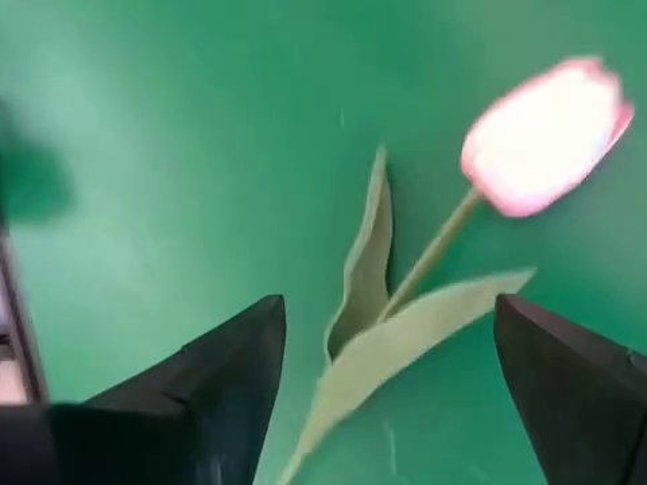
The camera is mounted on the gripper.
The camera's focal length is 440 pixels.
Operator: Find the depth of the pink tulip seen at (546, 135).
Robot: roughly 0.12 metres
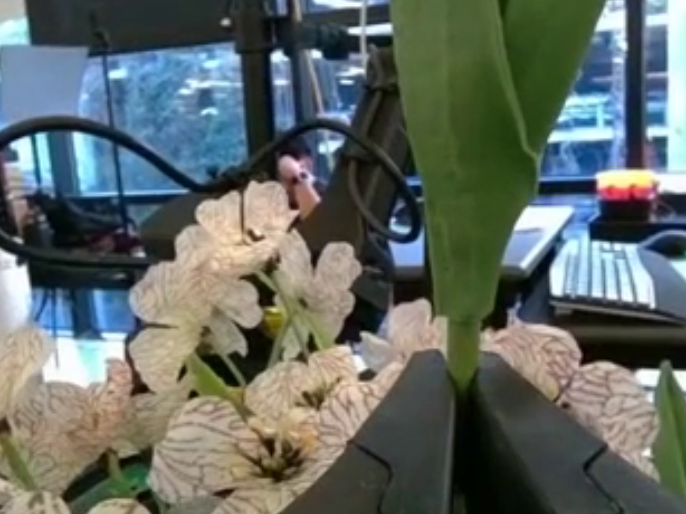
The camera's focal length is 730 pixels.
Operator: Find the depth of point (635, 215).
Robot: roughly 2.12 metres
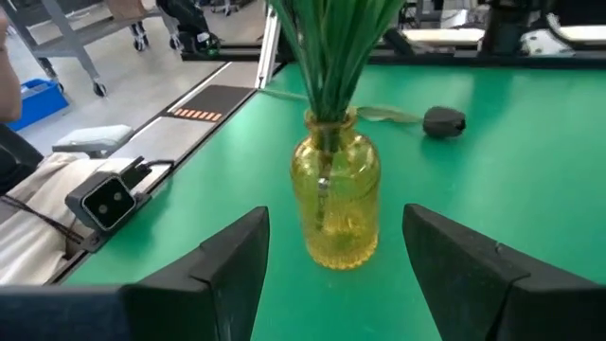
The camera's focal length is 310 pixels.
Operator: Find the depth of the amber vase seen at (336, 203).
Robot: roughly 0.19 metres
